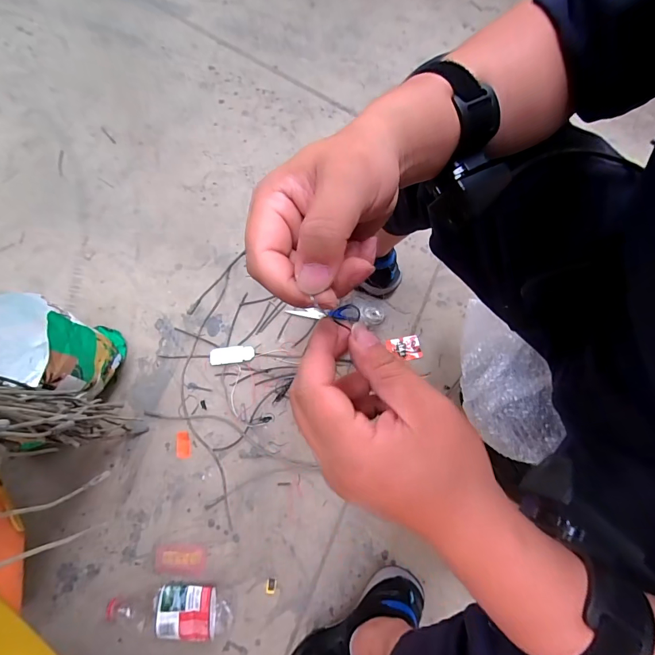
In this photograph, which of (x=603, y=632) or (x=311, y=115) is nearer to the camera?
(x=603, y=632)

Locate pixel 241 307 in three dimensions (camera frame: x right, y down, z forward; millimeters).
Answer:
(-190, -45, 819)

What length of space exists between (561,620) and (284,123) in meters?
1.091

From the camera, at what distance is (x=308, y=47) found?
3.534ft

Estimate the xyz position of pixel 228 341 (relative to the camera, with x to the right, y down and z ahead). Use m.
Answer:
(-0.214, 0.029, 0.804)

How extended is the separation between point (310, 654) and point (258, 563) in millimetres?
158

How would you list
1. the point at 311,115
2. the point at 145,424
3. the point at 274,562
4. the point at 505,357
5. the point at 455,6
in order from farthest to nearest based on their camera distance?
the point at 455,6, the point at 311,115, the point at 145,424, the point at 274,562, the point at 505,357

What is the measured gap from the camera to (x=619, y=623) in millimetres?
169

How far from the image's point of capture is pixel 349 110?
3.297ft

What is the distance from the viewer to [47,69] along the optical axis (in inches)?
42.26

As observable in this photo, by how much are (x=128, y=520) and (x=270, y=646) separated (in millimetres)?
331

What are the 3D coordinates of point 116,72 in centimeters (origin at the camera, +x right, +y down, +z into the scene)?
(-61.4, -74.1, 108.3)

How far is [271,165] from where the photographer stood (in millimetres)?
969

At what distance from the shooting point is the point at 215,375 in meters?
0.777

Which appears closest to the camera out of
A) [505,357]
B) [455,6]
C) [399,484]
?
[399,484]

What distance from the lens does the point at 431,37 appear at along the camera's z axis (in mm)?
1108

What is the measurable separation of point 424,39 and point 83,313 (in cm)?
120.3

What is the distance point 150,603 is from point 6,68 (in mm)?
1431

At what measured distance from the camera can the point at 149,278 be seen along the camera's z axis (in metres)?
0.853

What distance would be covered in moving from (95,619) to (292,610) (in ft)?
1.108

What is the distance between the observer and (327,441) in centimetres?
16.9

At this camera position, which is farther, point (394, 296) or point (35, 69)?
point (35, 69)
